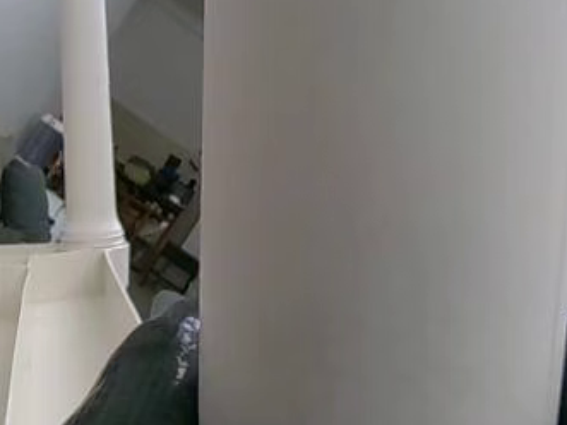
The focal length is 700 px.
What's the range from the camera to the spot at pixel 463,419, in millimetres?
57 mm.
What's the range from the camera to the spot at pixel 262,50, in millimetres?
59 mm.
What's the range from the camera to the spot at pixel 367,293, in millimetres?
56 mm.
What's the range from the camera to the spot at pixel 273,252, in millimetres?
58 mm.
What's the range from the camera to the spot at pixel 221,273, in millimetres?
63 mm.
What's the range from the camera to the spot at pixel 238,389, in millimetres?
61 mm.
